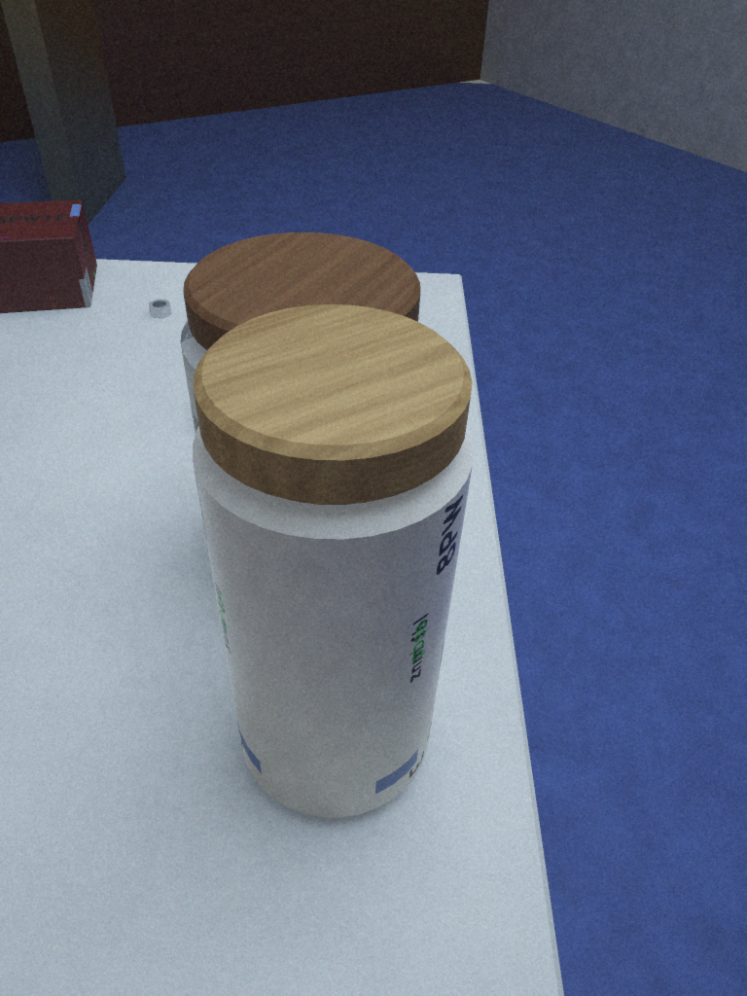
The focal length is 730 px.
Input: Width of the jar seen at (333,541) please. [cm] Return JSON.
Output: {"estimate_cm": 5.8}
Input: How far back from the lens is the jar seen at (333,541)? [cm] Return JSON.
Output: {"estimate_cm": 14.5}
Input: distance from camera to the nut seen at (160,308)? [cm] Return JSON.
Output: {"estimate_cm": 46.3}
